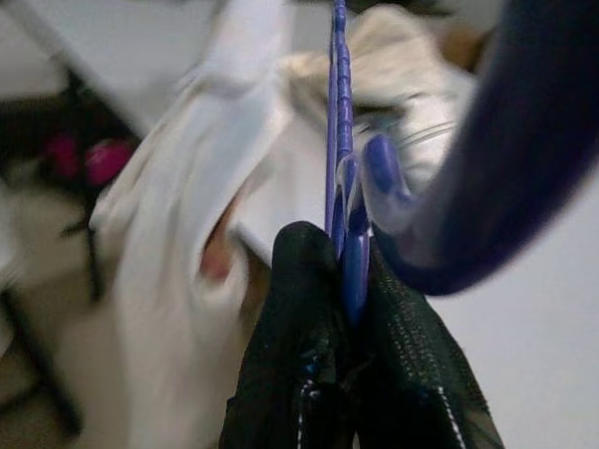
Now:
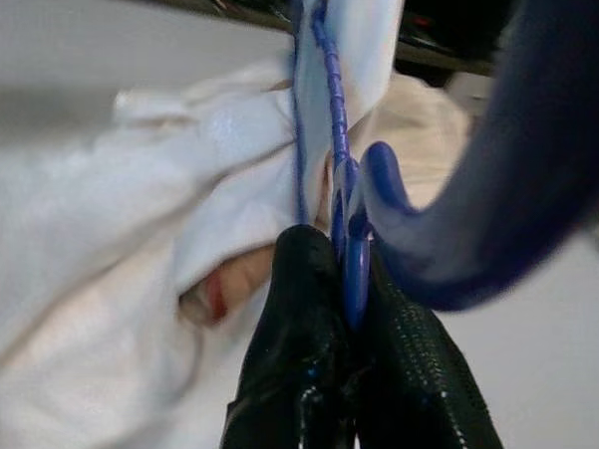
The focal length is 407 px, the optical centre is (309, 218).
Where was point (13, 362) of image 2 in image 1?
[206, 204]
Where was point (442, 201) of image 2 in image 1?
on the gripper
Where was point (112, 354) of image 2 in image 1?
[261, 195]
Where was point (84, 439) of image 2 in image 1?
[271, 234]
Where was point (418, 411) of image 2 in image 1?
on the gripper
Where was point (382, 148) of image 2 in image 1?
on the gripper
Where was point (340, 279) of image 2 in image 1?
on the gripper
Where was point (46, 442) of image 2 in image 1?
[251, 236]
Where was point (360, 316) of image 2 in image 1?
on the gripper
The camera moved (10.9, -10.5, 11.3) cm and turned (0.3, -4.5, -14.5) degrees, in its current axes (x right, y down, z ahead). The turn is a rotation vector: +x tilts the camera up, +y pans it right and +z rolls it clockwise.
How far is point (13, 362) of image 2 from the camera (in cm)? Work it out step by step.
Same point in image 1: (206, 204)
Lens distortion: small
Corrected for the turn = (206, 204) rotated by (-0.3, 4.5, 14.5) degrees = (245, 185)
Parallax in x = 245 − 13 = 232 px
Pixels from centre = 245 − 309 = -64 px
Depth = (focal length × move right − pixels from centre × move ahead) / parallax = (407 × 10.9 − (-64) × 11.3) / 232 = (4436.3 − (-723.2)) / 232 = 5159.5 / 232 = 22.2 cm
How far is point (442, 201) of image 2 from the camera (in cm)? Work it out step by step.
Same point in image 1: it moves with the camera, so can't triangulate
Depth ≈ 5.2 cm
